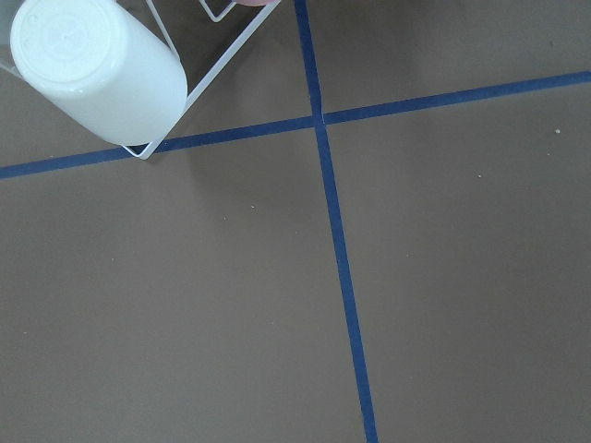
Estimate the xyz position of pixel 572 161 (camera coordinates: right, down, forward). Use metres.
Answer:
(0.234, -0.053, 0.361)

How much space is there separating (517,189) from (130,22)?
316 mm

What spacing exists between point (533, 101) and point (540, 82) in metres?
0.017

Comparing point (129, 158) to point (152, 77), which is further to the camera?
point (129, 158)

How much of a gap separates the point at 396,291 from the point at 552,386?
0.506 feet

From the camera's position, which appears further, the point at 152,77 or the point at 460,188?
the point at 460,188

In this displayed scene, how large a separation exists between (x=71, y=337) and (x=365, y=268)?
25.7cm

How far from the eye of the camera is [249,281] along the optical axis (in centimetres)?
36.4

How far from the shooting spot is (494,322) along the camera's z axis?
36.1 centimetres

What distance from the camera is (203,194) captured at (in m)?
0.365

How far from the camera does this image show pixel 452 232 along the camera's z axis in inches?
14.25

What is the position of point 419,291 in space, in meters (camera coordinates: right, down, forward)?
(0.105, 0.057, 0.362)

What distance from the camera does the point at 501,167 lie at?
362 millimetres

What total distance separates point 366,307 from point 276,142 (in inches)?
6.28

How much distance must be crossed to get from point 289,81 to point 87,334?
276 mm

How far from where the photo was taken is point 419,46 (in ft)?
1.193

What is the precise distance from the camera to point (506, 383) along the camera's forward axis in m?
0.361

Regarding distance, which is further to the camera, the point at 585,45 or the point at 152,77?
the point at 585,45

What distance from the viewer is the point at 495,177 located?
1.187 ft

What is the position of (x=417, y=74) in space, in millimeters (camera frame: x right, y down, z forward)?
(104, -127, 363)

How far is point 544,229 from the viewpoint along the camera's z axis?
14.21 inches
